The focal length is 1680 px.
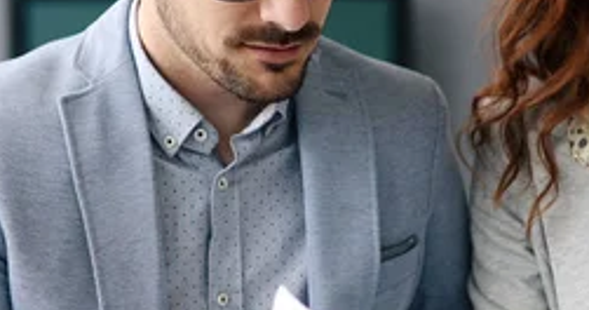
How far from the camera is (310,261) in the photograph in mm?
1574

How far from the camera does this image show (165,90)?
5.21 feet

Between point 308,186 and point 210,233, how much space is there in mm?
104

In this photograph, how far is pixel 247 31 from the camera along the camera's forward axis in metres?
1.51

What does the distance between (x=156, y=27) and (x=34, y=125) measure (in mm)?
161

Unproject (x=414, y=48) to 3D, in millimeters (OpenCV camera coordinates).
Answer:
(350, -312, 4938)

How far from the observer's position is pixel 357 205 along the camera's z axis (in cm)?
160

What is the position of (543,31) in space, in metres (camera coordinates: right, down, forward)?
(0.25, -0.12, 1.71)

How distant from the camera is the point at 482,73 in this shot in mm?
4965

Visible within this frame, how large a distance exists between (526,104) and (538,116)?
0.03 metres

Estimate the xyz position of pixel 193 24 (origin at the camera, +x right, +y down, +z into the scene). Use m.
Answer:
(-0.09, -0.12, 1.53)

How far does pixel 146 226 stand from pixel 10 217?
125 millimetres

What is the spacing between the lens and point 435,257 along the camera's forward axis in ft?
5.59

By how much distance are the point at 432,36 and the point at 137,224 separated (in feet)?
11.4

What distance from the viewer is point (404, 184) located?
165 centimetres

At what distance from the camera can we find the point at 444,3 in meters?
4.93

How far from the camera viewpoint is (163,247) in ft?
5.05

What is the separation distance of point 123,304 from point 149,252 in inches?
2.1
